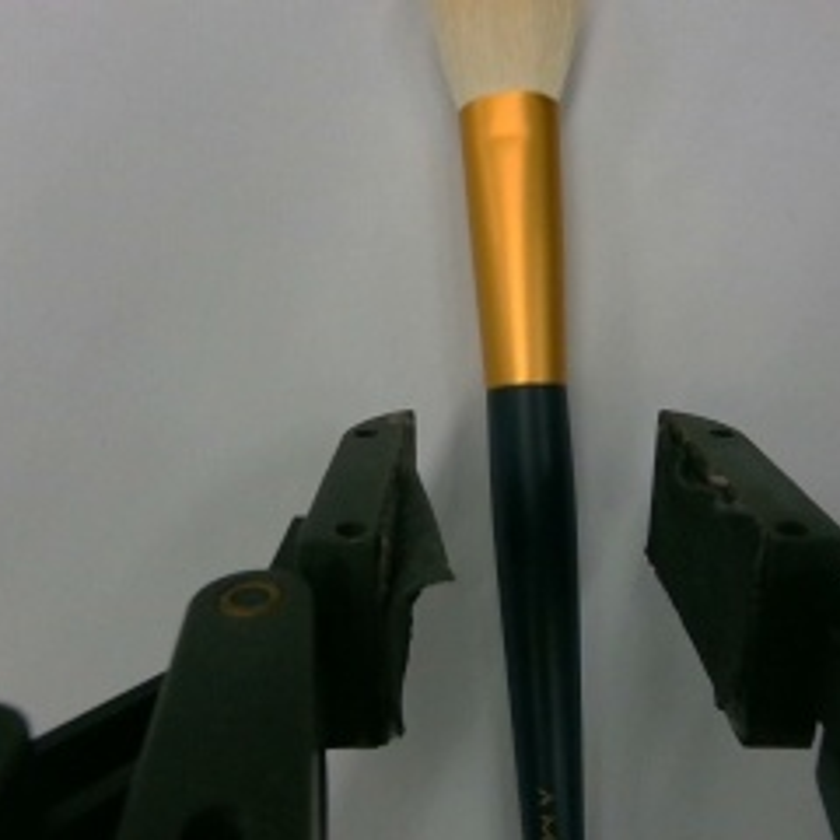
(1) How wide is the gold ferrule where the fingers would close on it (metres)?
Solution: 0.014 meters
